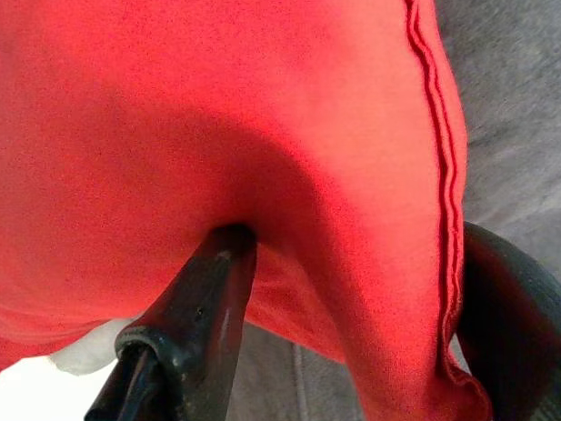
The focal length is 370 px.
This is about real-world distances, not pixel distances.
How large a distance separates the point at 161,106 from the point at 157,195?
25 millimetres

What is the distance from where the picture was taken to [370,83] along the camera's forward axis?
0.213ft

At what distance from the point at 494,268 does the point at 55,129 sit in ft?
0.350

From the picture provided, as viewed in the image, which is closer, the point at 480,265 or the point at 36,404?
the point at 480,265

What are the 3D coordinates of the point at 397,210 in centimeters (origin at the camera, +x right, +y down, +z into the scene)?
(2.1, 0.0, 6.5)

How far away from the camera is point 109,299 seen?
0.417 feet

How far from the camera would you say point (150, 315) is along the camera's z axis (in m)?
0.061

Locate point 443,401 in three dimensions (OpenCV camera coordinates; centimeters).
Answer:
(3.1, 3.6, 6.9)

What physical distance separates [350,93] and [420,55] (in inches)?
0.59

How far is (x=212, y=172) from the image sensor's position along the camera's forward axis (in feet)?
0.267

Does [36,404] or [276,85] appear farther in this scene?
[36,404]

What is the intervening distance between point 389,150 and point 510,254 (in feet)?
0.099

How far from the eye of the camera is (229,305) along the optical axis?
7.0cm

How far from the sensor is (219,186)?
84 millimetres

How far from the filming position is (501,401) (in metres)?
0.065

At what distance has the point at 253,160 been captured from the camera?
73mm

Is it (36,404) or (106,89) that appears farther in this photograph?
(36,404)

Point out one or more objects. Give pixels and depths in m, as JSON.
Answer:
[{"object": "red fabric", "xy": [128, 131], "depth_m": 0.084}]
